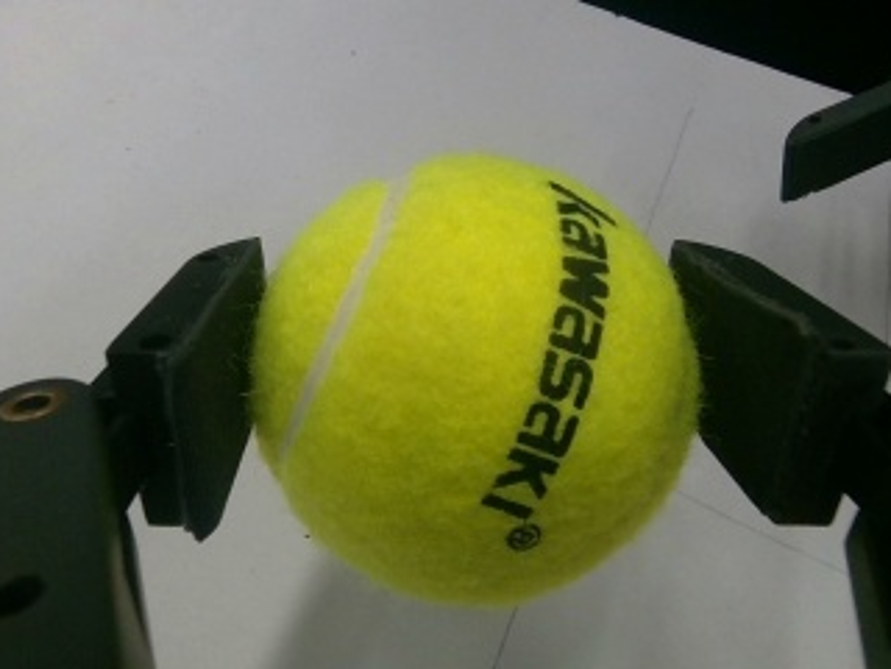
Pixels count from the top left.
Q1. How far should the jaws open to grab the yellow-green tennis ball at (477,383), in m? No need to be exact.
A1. 0.06 m.

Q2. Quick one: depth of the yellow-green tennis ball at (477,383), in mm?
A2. 75 mm.

